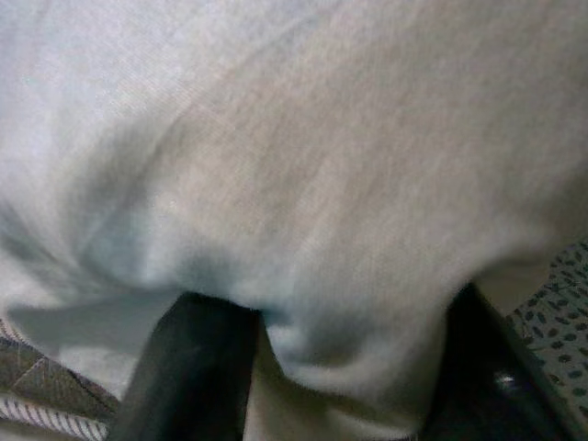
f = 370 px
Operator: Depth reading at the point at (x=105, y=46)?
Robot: 6.2 cm
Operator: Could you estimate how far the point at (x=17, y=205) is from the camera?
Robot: 6.9 cm
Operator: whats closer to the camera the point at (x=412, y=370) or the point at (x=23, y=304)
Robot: the point at (x=412, y=370)
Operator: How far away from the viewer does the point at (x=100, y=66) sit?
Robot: 6.3 cm
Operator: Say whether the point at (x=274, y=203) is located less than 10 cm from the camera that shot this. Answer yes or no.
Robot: yes
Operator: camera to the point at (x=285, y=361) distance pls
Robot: 6.7 cm
